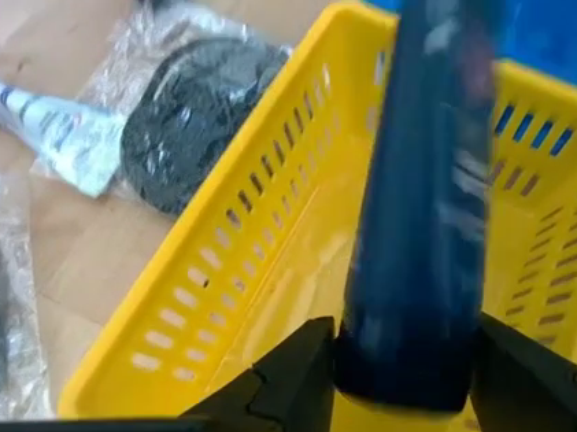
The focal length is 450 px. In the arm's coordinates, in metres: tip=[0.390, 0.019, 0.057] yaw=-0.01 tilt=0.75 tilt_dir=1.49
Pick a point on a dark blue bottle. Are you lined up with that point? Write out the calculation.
Dark blue bottle: at (414, 229)
Going straight down, the gripper lands at: (396, 325)
Offset right in the image: about -0.002 m
Offset up in the image: about 0.009 m
Image right, in the arm's axes = (cos(yaw), sin(yaw)) = (cos(-0.01), sin(-0.01)) = (1.000, -0.010)
Image up, in the arm's axes = (-sin(yaw), cos(yaw)) = (0.010, 1.000)
Move = offset right * image right + offset up * image up = -0.002 * (1.000, -0.010) + 0.009 * (0.010, 1.000) = (-0.002, 0.009) m
New position = tip + move = (0.390, 0.019) + (-0.002, 0.009) = (0.388, 0.028) m
Length of the move = sqrt((-0.002)^2 + 0.009^2) = 0.009 m
Lined up (within 0.02 m)? 0.009 < 0.02, so yes
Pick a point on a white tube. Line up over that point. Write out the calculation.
White tube: at (10, 107)
Going straight down, the gripper lands at: (396, 325)
Offset right in the image: about -0.146 m
Offset up in the image: about 0.094 m
Image right, in the arm's axes = (cos(yaw), sin(yaw)) = (cos(-0.01), sin(-0.01)) = (1.000, -0.010)
Image up, in the arm's axes = (-sin(yaw), cos(yaw)) = (0.010, 1.000)
Move = offset right * image right + offset up * image up = -0.146 * (1.000, -0.010) + 0.094 * (0.010, 1.000) = (-0.145, 0.095) m
New position = tip + move = (0.390, 0.019) + (-0.145, 0.095) = (0.245, 0.114) m
Length of the move = sqrt((-0.145)^2 + 0.095^2) = 0.173 m
Already lined up (within 0.02 m)? 0.173 >= 0.02, so no
